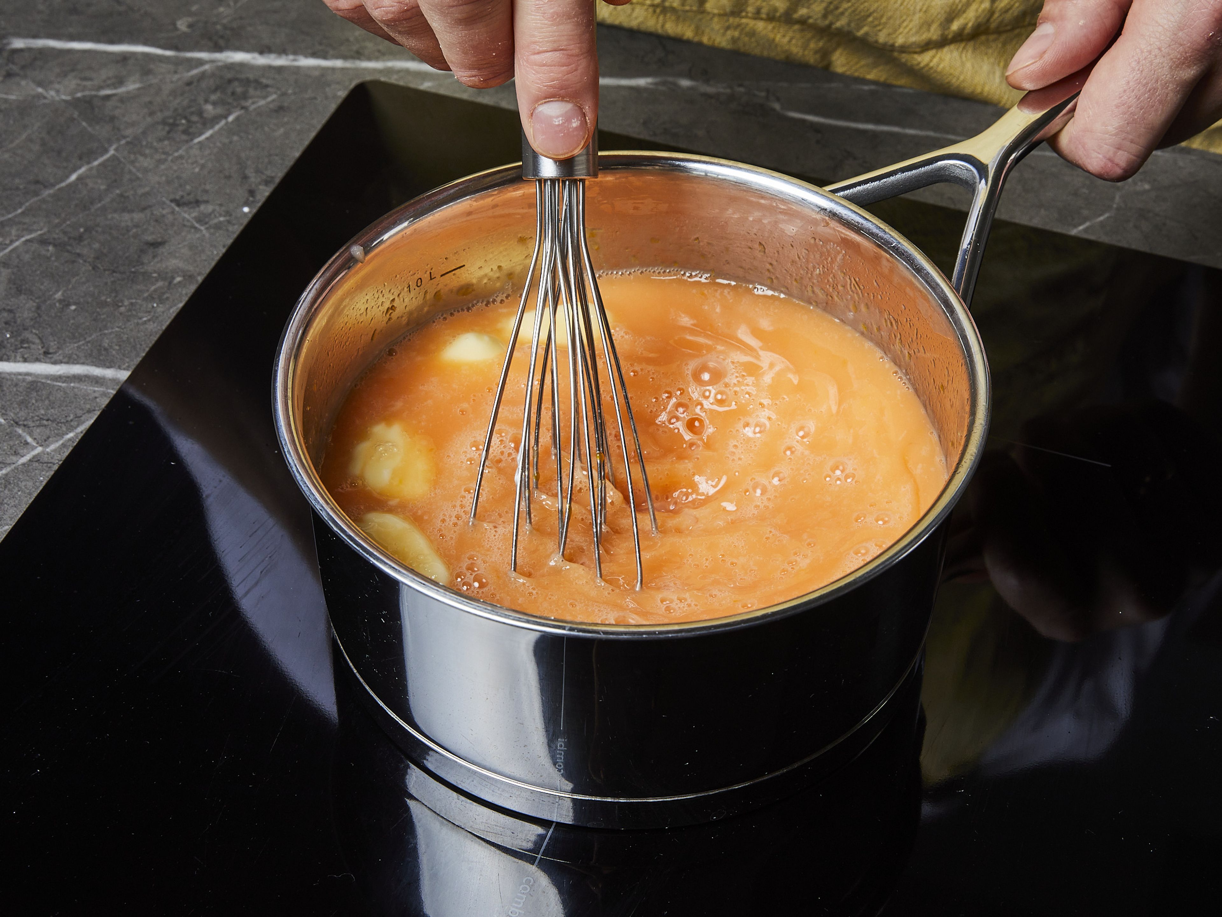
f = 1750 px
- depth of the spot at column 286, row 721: 19 in.
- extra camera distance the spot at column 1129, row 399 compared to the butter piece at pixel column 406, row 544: 4 in.
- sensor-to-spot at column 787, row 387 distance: 21 in.
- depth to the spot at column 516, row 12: 16 in.
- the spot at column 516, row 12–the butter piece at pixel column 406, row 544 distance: 6 in.
